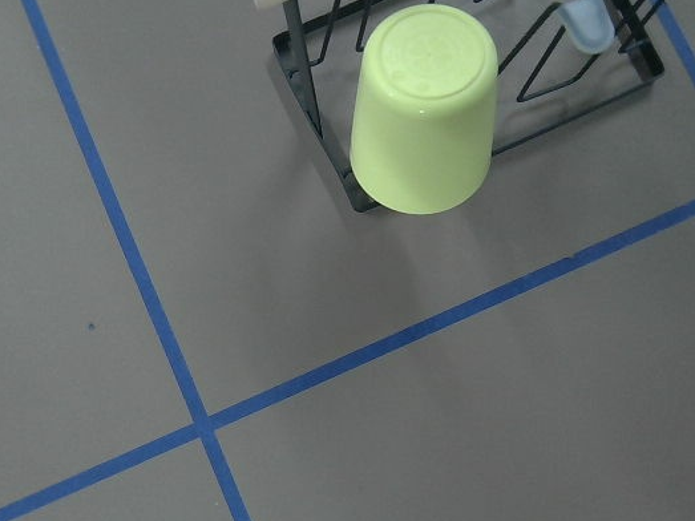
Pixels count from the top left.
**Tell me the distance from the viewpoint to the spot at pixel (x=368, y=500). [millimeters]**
400 millimeters

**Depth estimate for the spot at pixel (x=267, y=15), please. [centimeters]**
43.6 centimeters

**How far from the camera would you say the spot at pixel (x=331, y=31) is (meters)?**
0.423 meters

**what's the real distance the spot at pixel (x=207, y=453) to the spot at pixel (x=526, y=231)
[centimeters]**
25.9 centimeters

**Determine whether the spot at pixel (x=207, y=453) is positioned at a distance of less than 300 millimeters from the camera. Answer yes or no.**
no

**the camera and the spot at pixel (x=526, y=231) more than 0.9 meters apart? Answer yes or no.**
no

